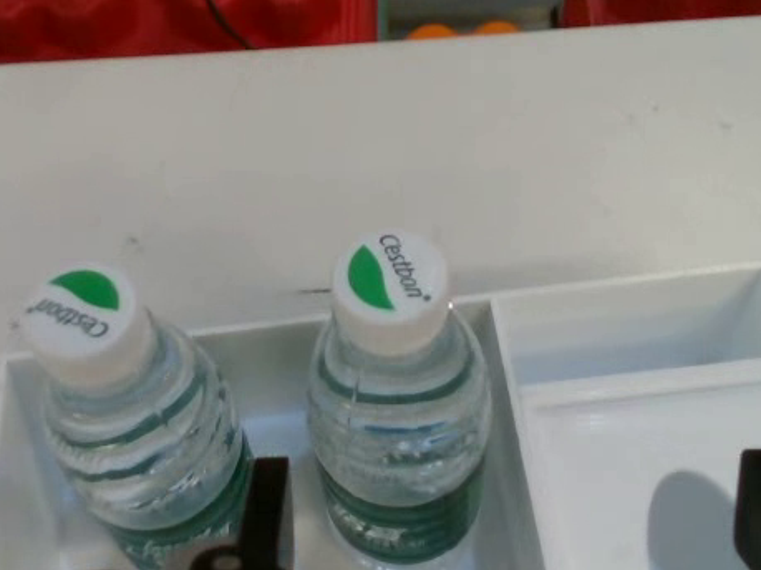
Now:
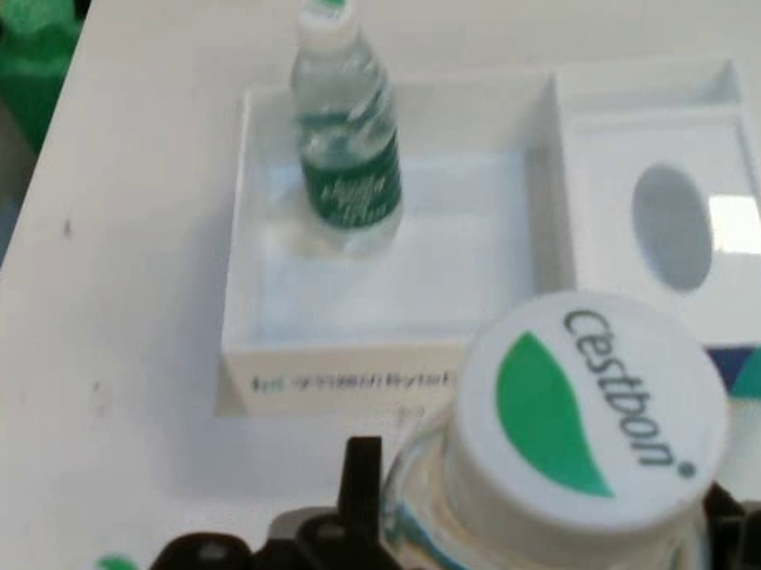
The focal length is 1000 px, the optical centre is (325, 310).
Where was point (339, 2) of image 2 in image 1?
[108, 297]
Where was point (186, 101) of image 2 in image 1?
out of view
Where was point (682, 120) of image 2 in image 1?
[703, 386]
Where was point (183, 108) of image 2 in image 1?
out of view
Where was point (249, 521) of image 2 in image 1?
out of view
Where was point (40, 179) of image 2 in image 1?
out of view
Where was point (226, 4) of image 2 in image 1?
out of view
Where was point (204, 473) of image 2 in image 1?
out of view
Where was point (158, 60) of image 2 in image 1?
out of view
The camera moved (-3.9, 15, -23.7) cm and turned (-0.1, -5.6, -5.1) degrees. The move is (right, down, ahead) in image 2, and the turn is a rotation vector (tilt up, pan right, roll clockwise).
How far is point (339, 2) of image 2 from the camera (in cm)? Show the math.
Same point in image 1: (108, 297)
Lens distortion: small
Without the rotation = (108, 297) rotated by (0.1, 5.6, 5.1) degrees = (210, 281)
Disparity in y = 281 - 2 = 279 px
Pixels from centre = 281 - 310 = -29 px
Depth = (focal length * move down - pixels from centre * move ahead) / disparity = (1000 * 15 - (-29) * (-23.7)) / 279 = (15000 - 687.3) / 279 = 14312.7 / 279 = 51.3 cm
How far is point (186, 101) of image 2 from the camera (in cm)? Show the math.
Same point in image 1: out of view, so can't triangulate
Estimated depth: about 75.7 cm
